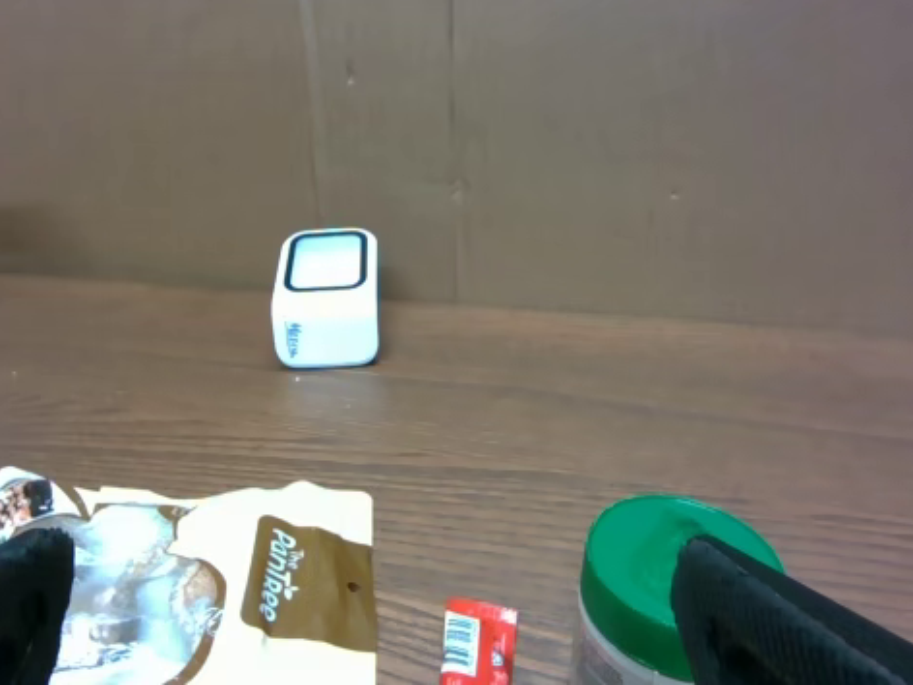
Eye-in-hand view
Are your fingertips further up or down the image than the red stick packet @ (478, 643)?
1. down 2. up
2.

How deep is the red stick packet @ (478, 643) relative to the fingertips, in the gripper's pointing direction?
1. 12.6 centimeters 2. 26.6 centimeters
1.

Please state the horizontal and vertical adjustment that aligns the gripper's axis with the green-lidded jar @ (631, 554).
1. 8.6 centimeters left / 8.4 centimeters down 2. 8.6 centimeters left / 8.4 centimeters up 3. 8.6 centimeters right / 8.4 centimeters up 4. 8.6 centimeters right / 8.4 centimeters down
4.

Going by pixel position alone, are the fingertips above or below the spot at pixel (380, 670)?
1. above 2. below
1.

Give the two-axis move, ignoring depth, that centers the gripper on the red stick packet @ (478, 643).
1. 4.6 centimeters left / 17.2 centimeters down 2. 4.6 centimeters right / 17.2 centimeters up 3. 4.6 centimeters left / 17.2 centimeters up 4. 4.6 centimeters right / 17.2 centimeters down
4.

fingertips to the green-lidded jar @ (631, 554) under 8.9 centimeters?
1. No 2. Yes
1.

